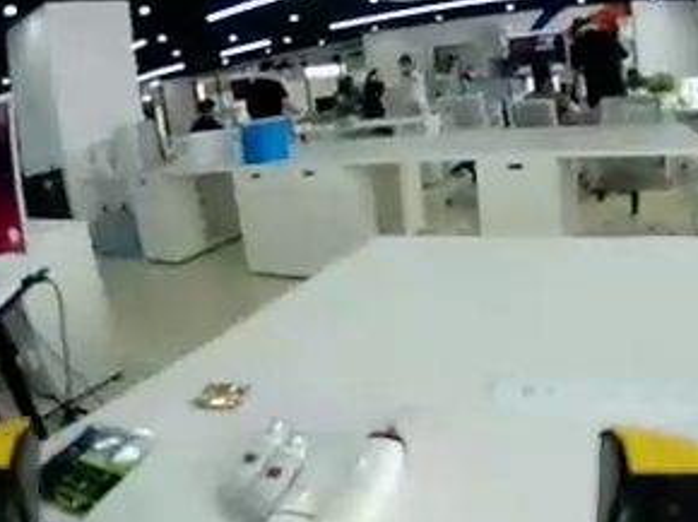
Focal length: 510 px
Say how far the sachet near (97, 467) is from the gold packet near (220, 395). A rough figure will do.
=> 19 centimetres
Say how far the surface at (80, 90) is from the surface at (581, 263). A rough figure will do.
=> 471 centimetres
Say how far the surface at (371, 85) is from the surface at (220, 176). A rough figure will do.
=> 204 centimetres
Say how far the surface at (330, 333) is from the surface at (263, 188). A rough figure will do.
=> 246 centimetres
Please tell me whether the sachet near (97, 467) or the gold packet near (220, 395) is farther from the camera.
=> the gold packet
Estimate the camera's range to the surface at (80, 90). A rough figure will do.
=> 413 centimetres
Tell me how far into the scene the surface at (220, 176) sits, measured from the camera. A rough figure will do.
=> 412 centimetres
